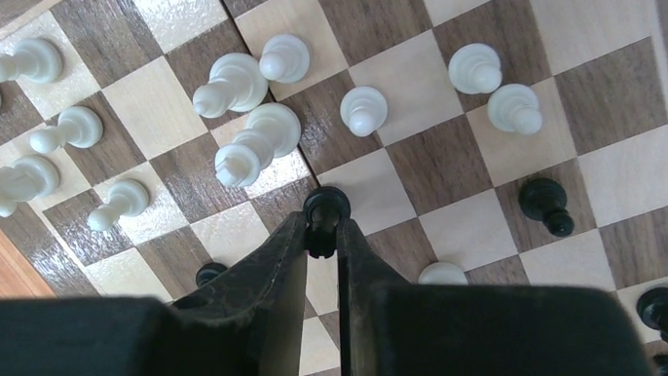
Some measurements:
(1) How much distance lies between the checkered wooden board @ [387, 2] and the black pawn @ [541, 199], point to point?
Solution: 84 mm
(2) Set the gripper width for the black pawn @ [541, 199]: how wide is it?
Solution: 13 mm
